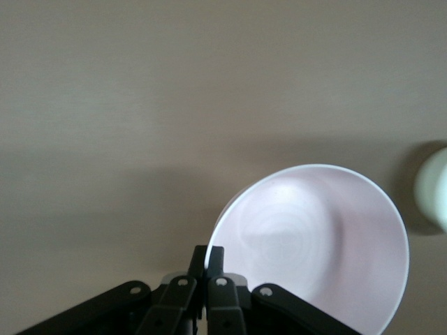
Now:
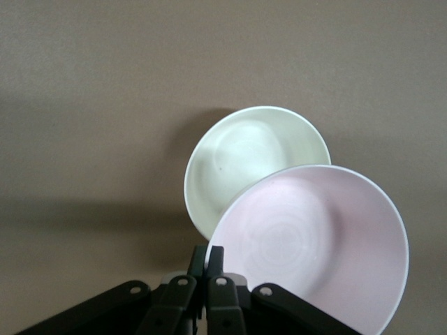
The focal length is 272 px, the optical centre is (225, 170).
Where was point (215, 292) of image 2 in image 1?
on the gripper
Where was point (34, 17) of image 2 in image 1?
[324, 104]
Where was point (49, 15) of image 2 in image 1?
[333, 100]
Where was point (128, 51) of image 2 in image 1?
[377, 113]
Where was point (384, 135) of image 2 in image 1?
out of view
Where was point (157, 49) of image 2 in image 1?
[396, 108]
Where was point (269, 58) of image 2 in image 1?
out of view
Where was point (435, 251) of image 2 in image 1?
out of view
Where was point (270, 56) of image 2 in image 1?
out of view
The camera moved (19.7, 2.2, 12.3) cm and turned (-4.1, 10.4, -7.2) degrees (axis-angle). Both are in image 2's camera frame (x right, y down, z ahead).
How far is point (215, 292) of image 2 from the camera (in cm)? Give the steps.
Match in image 1: it moves with the camera, so can't triangulate
Depth ~ 11.0 cm
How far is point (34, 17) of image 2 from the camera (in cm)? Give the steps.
Match in image 1: (324, 104)
Lens distortion: small
With the camera's turn undone = (324, 104) rotated by (4.1, -10.4, 7.2) degrees = (281, 96)
Disparity in x = 281 - 34 = 247 px
Pixels from centre = 281 - 225 = 56 px
Depth = (focal length * move right - pixels from centre * move ahead) / disparity = (272 * 19.7 - 56 * 12.3) / 247 = (5358.4 - 688.8) / 247 = 4669.6 / 247 = 18.9 cm
